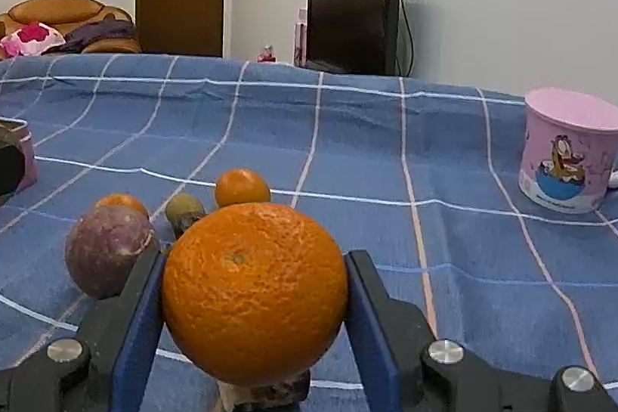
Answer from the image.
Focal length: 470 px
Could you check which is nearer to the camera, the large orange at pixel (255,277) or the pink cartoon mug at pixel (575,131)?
The large orange.
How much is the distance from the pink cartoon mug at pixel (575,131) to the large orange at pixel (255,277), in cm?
About 32.7cm.
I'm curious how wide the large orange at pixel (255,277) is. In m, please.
About 0.042m.
